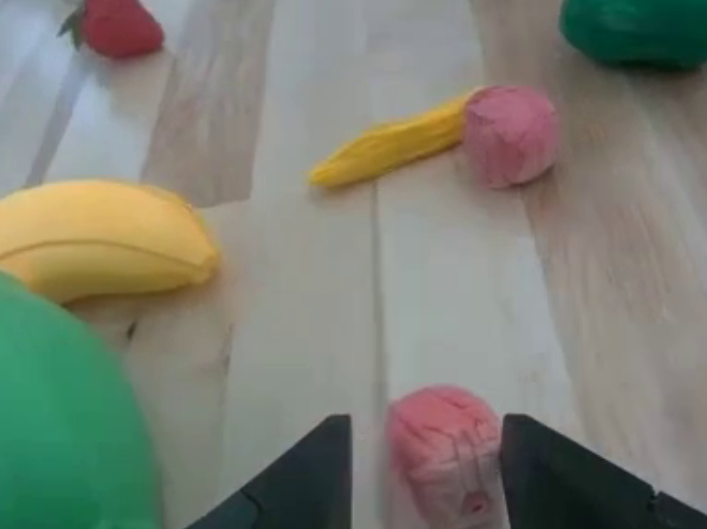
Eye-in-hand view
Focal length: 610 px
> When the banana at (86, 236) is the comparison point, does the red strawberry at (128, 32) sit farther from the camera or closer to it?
farther
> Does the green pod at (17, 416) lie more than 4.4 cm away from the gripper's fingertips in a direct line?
yep
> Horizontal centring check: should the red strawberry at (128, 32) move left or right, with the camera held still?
right
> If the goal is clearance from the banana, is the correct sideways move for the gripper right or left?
right
